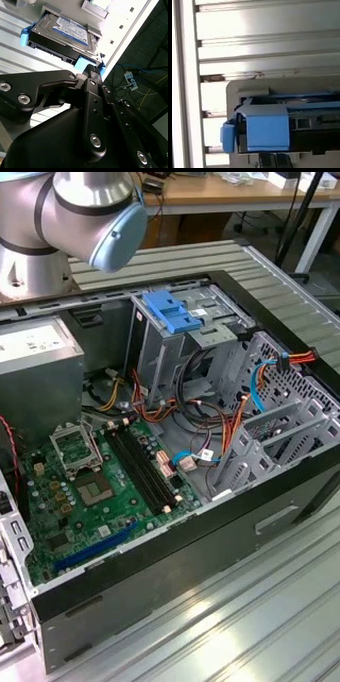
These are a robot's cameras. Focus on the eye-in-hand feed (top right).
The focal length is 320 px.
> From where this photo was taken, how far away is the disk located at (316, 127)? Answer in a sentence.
The camera is separated from the disk located at (316, 127) by 20.4 cm.
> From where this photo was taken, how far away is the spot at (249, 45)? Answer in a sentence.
The camera is separated from the spot at (249, 45) by 35.7 cm.
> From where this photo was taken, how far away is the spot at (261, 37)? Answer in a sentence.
The camera is separated from the spot at (261, 37) by 35.6 cm.
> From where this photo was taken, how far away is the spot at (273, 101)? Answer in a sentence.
The camera is separated from the spot at (273, 101) by 30.6 cm.
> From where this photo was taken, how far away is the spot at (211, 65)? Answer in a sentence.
The camera is separated from the spot at (211, 65) by 36.1 cm.
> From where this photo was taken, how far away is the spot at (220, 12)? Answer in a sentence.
The camera is separated from the spot at (220, 12) by 35.5 cm.
